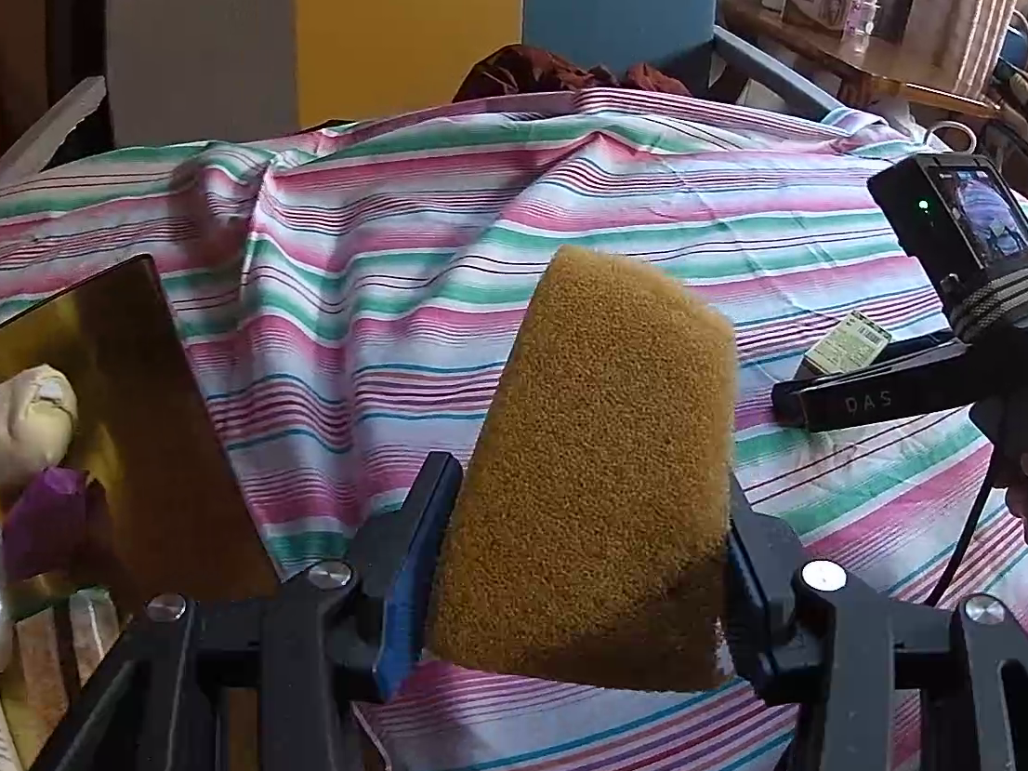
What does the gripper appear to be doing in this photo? It appears to be holding an object between its jaws, as if picking it up or moving it.
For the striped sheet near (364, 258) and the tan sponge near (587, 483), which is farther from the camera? the striped sheet
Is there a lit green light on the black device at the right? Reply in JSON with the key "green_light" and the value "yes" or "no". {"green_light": "yes"}
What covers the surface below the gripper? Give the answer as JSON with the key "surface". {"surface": "striped cloth"}
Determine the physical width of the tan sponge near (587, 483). ~4.7 cm
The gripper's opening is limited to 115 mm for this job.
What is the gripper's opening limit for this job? The gripper's opening limit is 115 mm.
